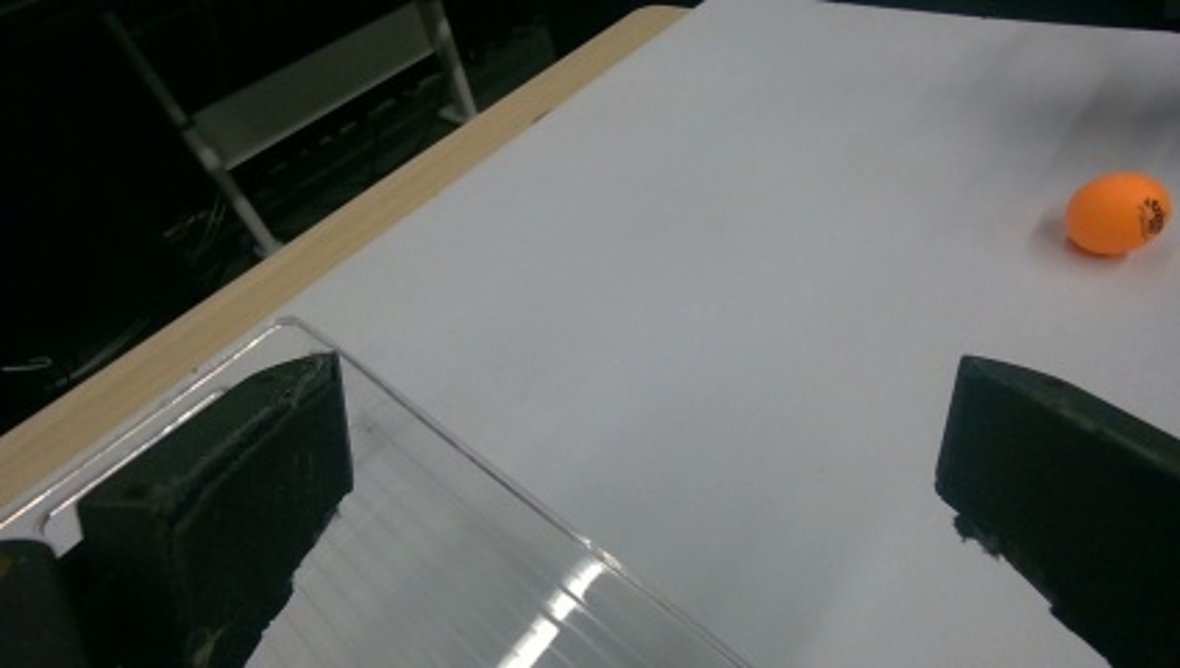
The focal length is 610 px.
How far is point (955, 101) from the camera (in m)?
0.426
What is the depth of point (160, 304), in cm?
132.3
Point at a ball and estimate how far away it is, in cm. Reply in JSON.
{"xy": [1120, 212], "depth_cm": 29.0}
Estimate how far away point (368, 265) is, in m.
0.413
